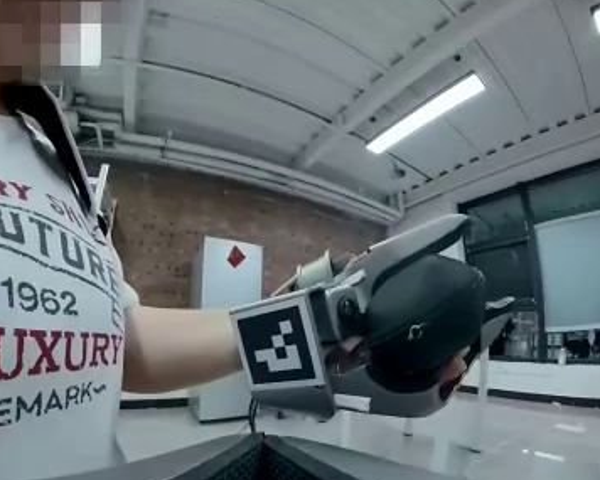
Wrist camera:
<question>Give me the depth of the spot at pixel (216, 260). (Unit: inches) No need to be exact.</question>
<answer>85in.</answer>
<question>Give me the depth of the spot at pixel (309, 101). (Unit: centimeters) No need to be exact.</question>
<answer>249cm.</answer>
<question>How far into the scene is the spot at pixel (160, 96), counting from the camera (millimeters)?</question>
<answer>2222mm.</answer>
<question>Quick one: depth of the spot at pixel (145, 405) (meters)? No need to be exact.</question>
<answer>1.79m.</answer>
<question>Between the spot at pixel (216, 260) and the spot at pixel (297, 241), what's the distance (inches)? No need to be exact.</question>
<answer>55in.</answer>
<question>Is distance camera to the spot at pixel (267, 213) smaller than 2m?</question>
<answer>No.</answer>
